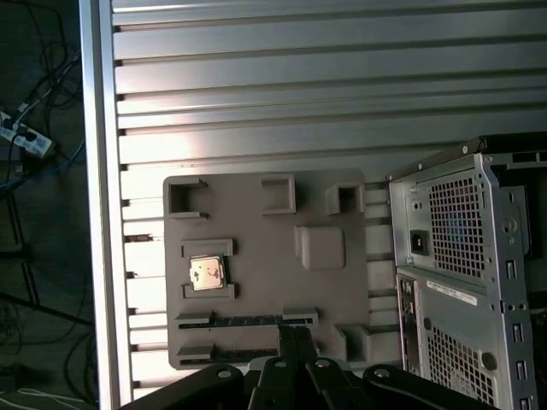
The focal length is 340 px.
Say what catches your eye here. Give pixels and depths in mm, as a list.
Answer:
- cpu (207,274): 352 mm
- long dark stick (248,320): 355 mm
- tray (256,281): 366 mm

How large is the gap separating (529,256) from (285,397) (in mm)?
197

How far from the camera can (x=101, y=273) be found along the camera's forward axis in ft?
1.21

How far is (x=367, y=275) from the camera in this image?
0.37 m

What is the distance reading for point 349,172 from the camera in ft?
1.23

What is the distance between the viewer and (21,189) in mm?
1195

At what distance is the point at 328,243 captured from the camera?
0.753 feet

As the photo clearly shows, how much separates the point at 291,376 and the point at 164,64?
37.5cm

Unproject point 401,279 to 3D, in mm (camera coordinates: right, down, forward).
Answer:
(135, 74, 355)

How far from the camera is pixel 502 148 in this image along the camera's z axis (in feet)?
0.69

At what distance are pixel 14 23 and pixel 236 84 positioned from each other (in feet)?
4.37

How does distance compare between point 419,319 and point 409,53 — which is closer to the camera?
point 419,319

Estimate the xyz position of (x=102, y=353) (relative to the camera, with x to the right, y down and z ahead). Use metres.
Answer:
(-0.187, 0.157, 0.365)

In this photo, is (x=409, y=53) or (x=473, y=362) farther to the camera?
(x=409, y=53)

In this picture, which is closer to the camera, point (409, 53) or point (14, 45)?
point (409, 53)

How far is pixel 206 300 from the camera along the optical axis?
353 millimetres

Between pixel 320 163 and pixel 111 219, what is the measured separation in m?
0.24

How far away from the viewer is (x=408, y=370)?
349 millimetres
